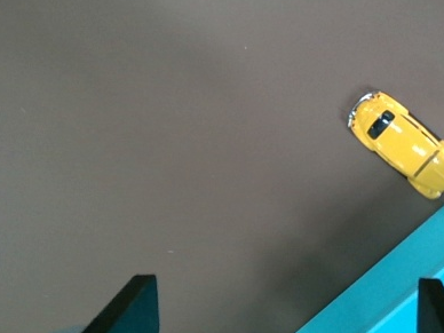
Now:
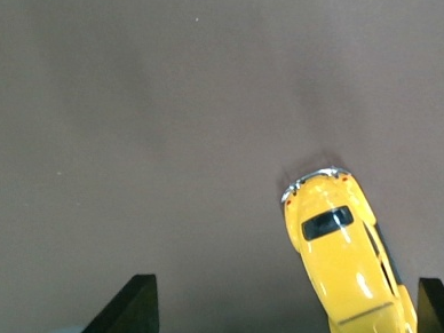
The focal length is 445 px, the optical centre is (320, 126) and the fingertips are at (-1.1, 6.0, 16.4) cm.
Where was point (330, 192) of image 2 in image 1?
[373, 108]
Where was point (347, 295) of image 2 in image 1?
[412, 158]
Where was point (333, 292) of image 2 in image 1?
[404, 161]
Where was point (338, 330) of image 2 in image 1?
[416, 181]
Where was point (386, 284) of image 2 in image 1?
[430, 142]
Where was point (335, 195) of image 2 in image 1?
[377, 107]
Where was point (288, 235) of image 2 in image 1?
[362, 143]
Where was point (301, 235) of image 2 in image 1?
[370, 139]
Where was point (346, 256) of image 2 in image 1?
[400, 138]
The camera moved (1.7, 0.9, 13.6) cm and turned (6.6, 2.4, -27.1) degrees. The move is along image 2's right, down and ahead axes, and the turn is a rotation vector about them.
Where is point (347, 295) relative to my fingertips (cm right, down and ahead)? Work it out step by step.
In image 1: (412, 158)
Lens distortion: small
Without the rotation = (412, 158) rotated by (-6.6, -2.4, 27.1) degrees = (358, 243)
Disparity in y = 243 − 295 = -52 px
Pixels from centre = 243 − 126 = 117 px
Depth = (focal length × move down − pixels from centre × move ahead) / disparity = (445 × 0.9 − 117 × 13.6) / (-52) = (400.5 − 1591.2) / (-52) = -1190.7 / (-52) = 22.9 cm
Right of the camera = (x − centre x) × depth / focal length = (347 − 320) × 22.9 / 445 = 1.4 cm
Down from the camera = (y − centre y) × depth / focal length = (295 − 126) × 22.9 / 445 = 8.7 cm
Offset = (right, down, depth) − fingertips = (1.4, 8.7, 22.9) − (-1.1, 6.0, 16.4) = (2.5, 2.7, 6.5) cm
Between the fingers? no
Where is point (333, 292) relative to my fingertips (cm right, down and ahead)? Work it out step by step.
In image 1: (404, 161)
Lens distortion: small
Without the rotation = (404, 161) rotated by (-6.6, -2.4, 27.1) degrees = (350, 242)
Disparity in y = 242 − 292 = -50 px
Pixels from centre = 242 − 126 = 116 px
Depth = (focal length × move down − pixels from centre × move ahead) / disparity = (445 × 0.9 − 116 × 13.6) / (-50) = (400.5 − 1577.6) / (-50) = -1177.1 / (-50) = 23.5 cm
Right of the camera = (x − centre x) × depth / focal length = (333 − 320) × 23.5 / 445 = 0.7 cm
Down from the camera = (y − centre y) × depth / focal length = (292 − 126) × 23.5 / 445 = 8.8 cm
Offset = (right, down, depth) − fingertips = (0.7, 8.8, 23.5) − (-1.1, 6.0, 16.4) = (1.8, 2.8, 7.1) cm
Between the fingers? no
